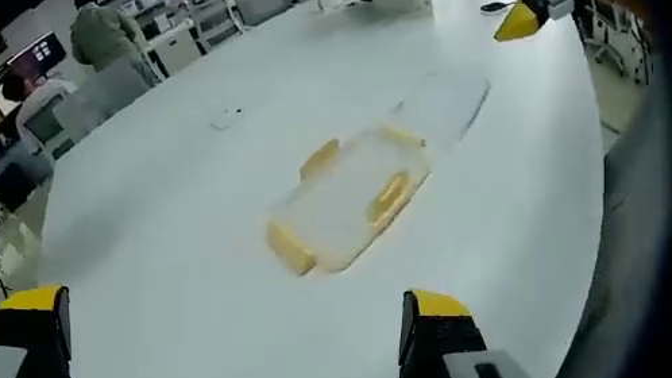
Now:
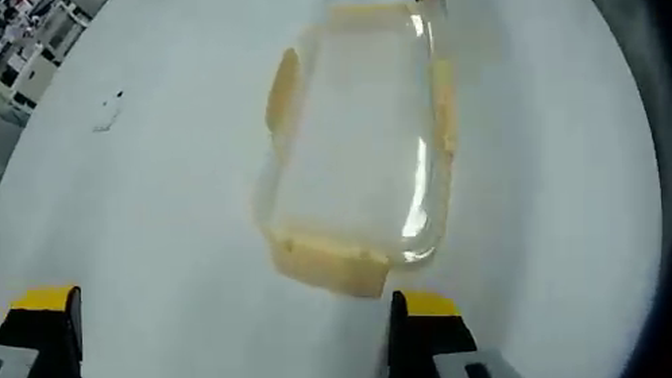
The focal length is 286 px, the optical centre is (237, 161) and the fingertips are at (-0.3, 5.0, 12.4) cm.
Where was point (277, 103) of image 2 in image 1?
[311, 163]
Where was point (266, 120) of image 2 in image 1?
[300, 169]
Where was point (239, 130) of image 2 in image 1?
[290, 169]
